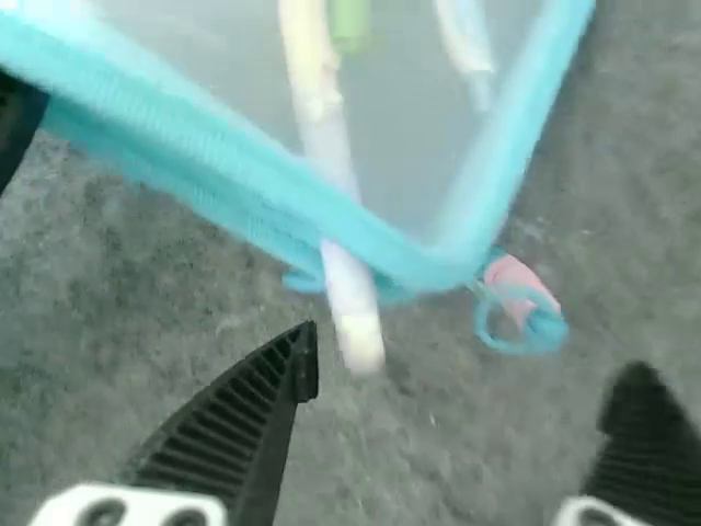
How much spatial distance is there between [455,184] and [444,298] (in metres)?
0.050

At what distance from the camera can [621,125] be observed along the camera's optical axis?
0.208 meters

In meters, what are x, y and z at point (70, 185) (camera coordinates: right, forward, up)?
(-0.119, 0.203, 0.032)

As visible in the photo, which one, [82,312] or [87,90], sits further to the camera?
[82,312]

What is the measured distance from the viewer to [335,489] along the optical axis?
0.783ft

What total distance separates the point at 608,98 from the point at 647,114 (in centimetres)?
1.9

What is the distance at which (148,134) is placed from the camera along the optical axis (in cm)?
12.8

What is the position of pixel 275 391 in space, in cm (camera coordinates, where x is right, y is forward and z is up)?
(-1.8, 10.8, -2.8)

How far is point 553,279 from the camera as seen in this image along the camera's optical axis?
221mm

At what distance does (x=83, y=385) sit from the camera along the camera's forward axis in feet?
0.729

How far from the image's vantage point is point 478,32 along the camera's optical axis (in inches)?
7.82

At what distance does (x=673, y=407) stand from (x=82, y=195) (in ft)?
0.701

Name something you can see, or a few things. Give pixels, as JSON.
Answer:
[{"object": "white pen", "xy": [351, 312]}]

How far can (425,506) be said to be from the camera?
0.795 feet

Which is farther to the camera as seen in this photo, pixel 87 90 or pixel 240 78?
pixel 240 78

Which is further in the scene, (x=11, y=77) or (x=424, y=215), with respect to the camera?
(x=424, y=215)

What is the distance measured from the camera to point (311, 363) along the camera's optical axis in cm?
12.4

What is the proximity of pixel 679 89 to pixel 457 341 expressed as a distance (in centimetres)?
14.1
